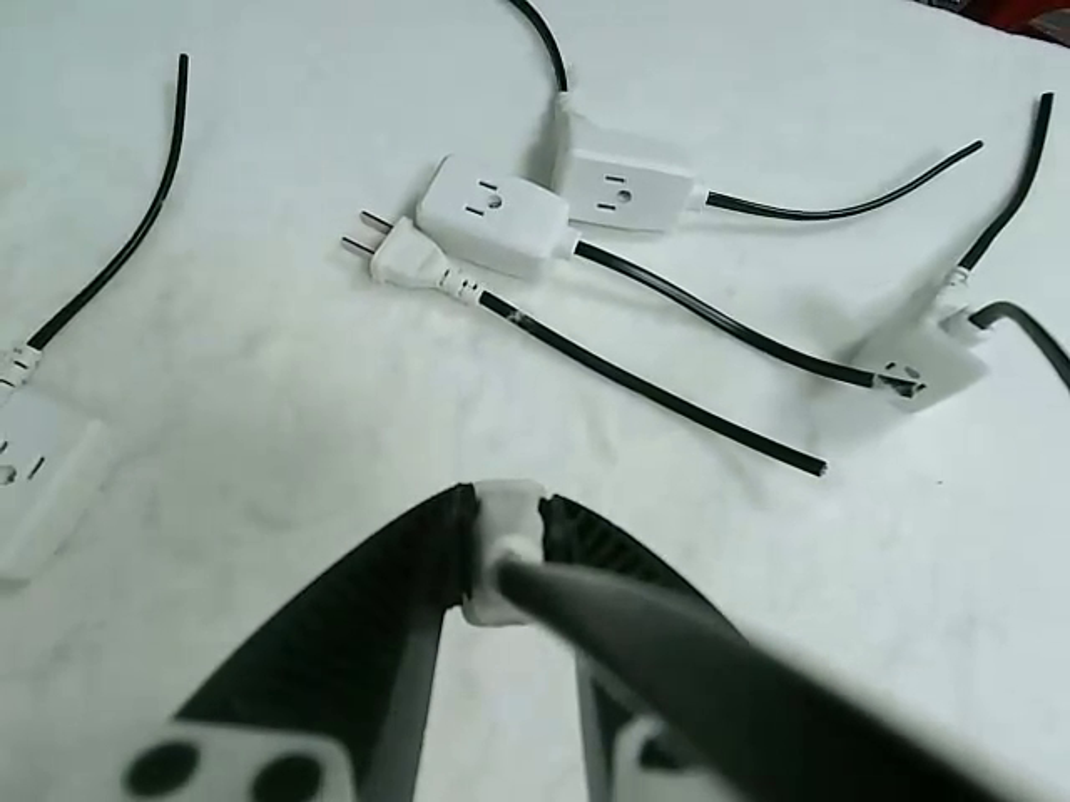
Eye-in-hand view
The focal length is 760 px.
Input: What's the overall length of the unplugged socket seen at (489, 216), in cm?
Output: 5.4
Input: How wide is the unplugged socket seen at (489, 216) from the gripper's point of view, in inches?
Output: 1.3
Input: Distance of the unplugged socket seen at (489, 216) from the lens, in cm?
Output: 26.1
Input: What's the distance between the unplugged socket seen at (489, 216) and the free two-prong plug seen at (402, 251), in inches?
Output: 1.3
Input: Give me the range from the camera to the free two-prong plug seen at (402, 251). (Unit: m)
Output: 0.260
